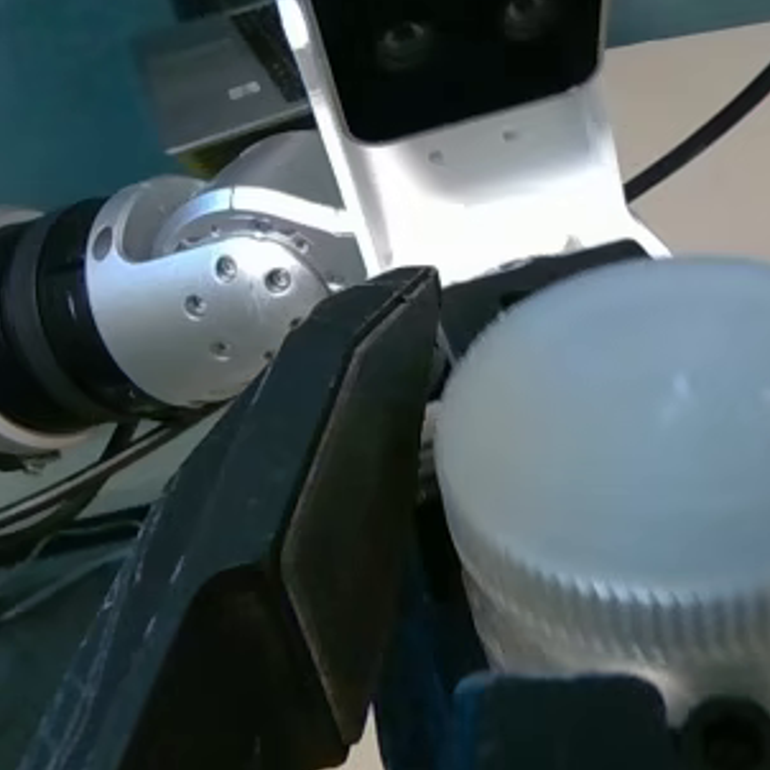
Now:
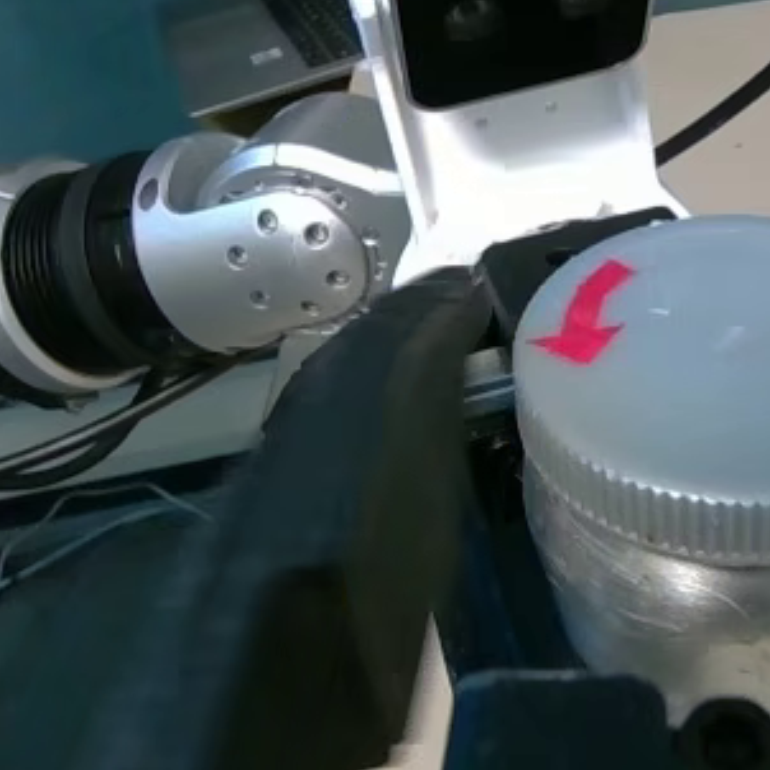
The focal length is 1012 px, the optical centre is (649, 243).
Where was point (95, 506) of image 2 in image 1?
[79, 545]
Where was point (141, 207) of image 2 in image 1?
[95, 258]
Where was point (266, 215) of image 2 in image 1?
[224, 262]
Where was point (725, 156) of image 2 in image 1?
[708, 186]
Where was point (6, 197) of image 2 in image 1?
out of view
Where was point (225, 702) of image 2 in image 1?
on the gripper
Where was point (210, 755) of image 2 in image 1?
on the gripper
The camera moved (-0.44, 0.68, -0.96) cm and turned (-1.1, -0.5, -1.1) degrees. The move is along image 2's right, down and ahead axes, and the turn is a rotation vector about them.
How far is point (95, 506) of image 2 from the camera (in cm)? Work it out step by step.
Same point in image 1: (79, 545)
Lens distortion: small
With the camera's turn undone = (79, 545) rotated by (1.1, 0.5, 1.1) degrees = (88, 512)
Parallax in x = 88 - 95 = -7 px, too small to triangulate
Depth ≈ 147.7 cm
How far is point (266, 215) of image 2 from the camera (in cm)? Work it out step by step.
Same point in image 1: (224, 262)
Lens distortion: small
With the camera's turn undone = (224, 262) rotated by (1.1, 0.5, 1.1) degrees = (234, 234)
Parallax in x = 234 - 266 = -32 px
Pixels from centre = 234 - 649 = -415 px
Depth = (focal length * move right - pixels from centre * move ahead) / parallax = (1012 * (-0.44) - (-415) * (-0.96)) / (-32) = (-445.28 - 398.4) / (-32) = -843.68 / (-32) = 26.4 cm
